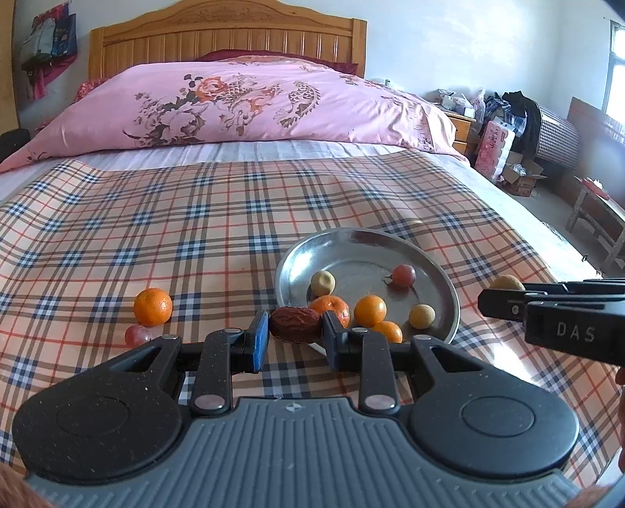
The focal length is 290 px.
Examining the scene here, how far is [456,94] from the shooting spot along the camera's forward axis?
6.212 ft

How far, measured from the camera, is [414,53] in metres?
1.766

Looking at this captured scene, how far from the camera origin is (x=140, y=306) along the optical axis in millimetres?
259

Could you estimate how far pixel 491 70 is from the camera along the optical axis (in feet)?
6.167

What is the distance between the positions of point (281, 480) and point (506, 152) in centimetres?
262.5

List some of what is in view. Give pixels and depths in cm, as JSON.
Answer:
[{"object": "wooden headboard", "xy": [226, 35], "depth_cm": 149.2}, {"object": "wrinkled brown date", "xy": [295, 323], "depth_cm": 13.5}, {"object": "steel plate", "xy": [363, 244], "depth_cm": 38.7}, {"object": "red grape", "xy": [136, 335], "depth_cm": 23.9}, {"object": "pink floral quilt", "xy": [254, 105], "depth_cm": 76.4}, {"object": "nightstand", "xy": [462, 129], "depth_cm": 185.4}]

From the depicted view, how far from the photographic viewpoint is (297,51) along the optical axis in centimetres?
163.8

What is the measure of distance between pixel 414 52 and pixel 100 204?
2.320m

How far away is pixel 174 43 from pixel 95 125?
129.3cm

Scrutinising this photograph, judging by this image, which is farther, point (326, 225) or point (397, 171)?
point (397, 171)

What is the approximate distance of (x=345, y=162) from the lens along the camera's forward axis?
64.1cm

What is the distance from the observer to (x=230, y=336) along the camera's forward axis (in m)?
0.098

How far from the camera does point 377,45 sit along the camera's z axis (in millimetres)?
1704

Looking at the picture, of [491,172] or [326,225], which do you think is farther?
[491,172]

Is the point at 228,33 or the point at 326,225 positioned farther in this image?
the point at 228,33

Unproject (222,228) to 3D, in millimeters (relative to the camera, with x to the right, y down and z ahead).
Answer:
(-111, -28, 416)

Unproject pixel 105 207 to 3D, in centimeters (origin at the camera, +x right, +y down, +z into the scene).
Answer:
(-36.7, -7.6, 46.3)

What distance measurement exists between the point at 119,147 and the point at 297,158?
526 millimetres
